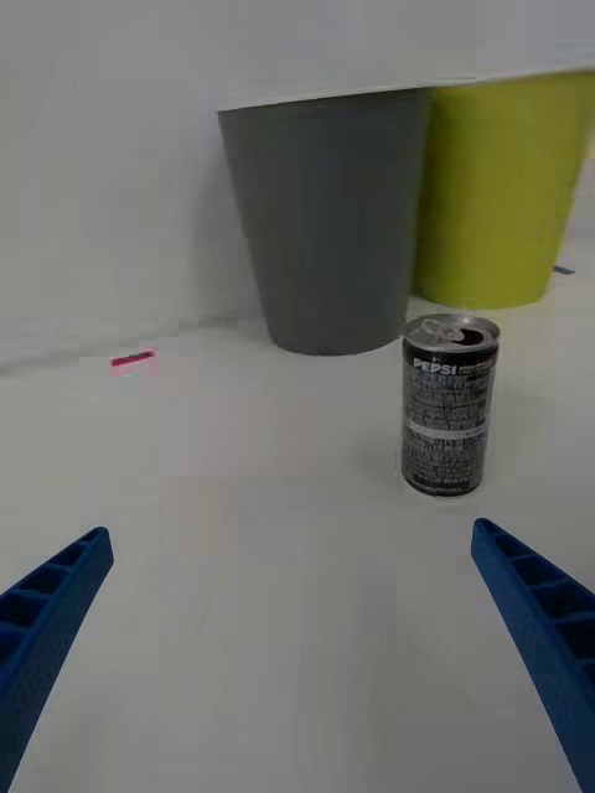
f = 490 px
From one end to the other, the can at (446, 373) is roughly 11 centimetres.
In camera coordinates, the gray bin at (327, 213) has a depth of 42 centimetres.
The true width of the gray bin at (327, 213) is 16 centimetres.
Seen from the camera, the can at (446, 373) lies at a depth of 26 centimetres.
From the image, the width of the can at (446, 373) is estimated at 5 centimetres.
